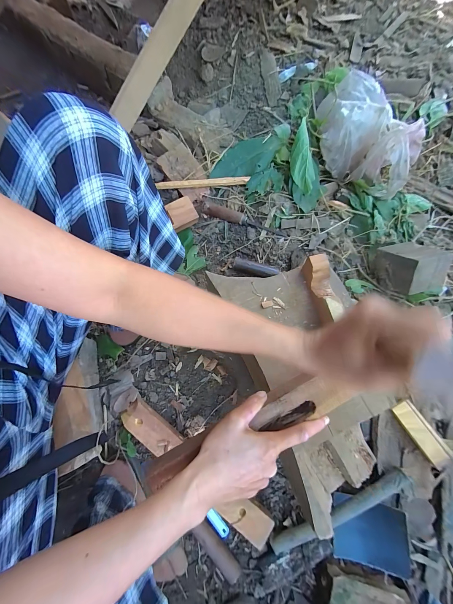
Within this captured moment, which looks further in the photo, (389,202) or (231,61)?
(231,61)

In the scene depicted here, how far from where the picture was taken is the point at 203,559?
0.468 meters

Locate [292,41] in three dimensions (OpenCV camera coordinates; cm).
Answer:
(23.3, -91.6, 83.2)

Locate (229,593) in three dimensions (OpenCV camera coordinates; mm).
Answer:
(6, 547, 444)

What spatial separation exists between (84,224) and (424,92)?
111.7 cm

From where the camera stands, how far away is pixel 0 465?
0.944ft

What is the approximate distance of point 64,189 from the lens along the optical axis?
0.249 m

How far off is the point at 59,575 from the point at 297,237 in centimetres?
66.8

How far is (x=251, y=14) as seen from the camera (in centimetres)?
90.2

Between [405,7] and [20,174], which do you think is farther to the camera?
[405,7]

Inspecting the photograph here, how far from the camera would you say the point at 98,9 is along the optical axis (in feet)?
3.037

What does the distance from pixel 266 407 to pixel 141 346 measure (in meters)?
0.375

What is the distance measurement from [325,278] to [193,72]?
95.7 cm

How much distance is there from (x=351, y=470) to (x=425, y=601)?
270 millimetres

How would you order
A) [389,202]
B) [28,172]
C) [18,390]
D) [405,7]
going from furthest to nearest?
[405,7] → [389,202] → [18,390] → [28,172]

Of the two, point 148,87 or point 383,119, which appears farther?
point 383,119

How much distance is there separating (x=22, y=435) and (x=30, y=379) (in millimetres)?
70

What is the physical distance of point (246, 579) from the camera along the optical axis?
0.451 m

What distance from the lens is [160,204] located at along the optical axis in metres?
0.381

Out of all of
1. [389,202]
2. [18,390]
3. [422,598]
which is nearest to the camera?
[18,390]

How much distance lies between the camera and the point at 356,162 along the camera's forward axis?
64.3 centimetres

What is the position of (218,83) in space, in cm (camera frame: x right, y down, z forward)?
(-2.8, -78.6, 85.2)

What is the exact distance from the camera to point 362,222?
63.1cm
